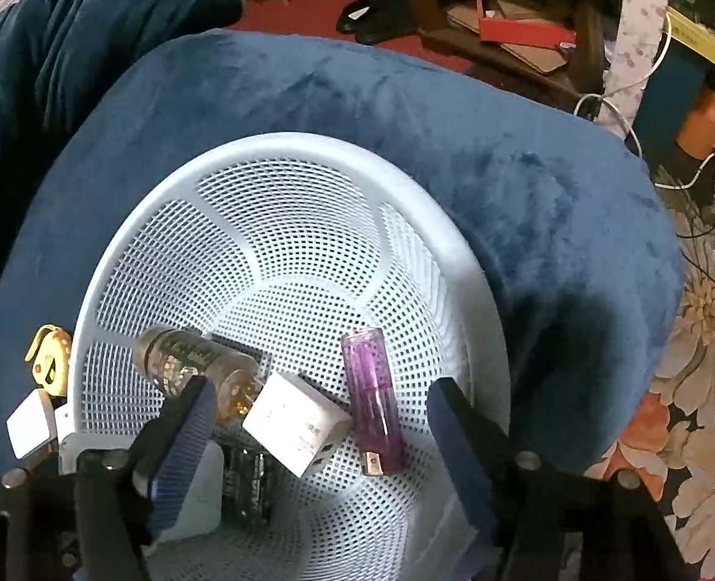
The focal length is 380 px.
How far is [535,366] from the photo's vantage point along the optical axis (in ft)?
0.598

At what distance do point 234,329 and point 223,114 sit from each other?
21.3 cm

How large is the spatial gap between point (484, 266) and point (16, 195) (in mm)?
685

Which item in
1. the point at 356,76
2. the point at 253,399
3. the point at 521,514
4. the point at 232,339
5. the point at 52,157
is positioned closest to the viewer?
the point at 521,514

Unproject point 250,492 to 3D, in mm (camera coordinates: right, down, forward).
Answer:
(-61, 120, 194)

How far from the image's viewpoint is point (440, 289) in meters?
0.139

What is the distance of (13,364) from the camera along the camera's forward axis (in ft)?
1.146

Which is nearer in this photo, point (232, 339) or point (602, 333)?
point (602, 333)

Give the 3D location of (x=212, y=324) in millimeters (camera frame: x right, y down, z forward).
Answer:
(-101, 23, 248)

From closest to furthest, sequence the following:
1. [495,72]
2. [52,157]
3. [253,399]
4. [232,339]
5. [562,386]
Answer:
[562,386] < [253,399] < [232,339] < [52,157] < [495,72]

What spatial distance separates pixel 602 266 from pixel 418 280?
4.60 inches

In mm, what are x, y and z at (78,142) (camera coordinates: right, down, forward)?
(-437, -242, 443)

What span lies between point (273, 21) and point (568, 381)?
1.589m

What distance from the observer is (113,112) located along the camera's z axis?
42.1 cm

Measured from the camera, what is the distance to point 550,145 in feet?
0.727

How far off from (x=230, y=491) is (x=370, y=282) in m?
0.154

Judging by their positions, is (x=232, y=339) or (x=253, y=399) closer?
(x=253, y=399)

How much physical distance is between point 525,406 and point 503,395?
0.290 feet

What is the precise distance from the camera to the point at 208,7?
477mm

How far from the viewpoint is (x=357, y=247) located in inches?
8.51

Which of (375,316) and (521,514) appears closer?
(521,514)

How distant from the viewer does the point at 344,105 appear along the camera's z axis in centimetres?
26.7

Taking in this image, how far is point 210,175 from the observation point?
0.642 feet
